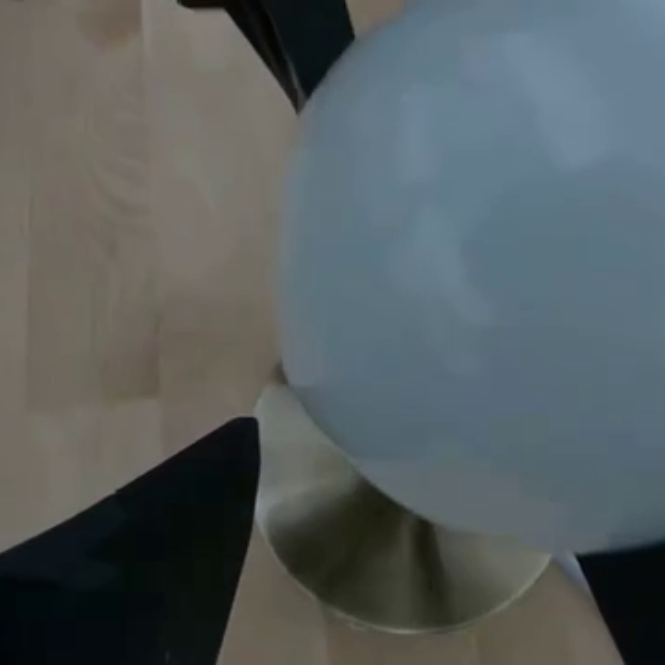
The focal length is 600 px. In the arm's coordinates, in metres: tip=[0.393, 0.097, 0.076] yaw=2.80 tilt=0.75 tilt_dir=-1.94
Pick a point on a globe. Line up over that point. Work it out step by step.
Globe: pixel (584, 259)
Going straight down, the gripper lands at: (402, 437)
Error right in the image ≈ 0.011 m
Error up in the image ≈ 0.004 m
Image right, in the arm's axes = (cos(yaw), sin(yaw)) = (cos(2.80), sin(2.80)) = (-0.942, 0.335)
Image up, in the arm's axes = (-sin(yaw), cos(yaw)) = (-0.335, -0.942)
Move = error right · image right + error up · image up = 0.011 · (-0.942, 0.335) + 0.004 · (-0.335, -0.942) = (-0.012, 0.000) m
Goal = tip + move = (0.393, 0.097) + (-0.012, 0.000) = (0.381, 0.097) m
Length of the move = √((-0.012)² + 0.000²) = 0.012 m
Lined up already (within 0.02 m)? 0.012 < 0.02, so yes
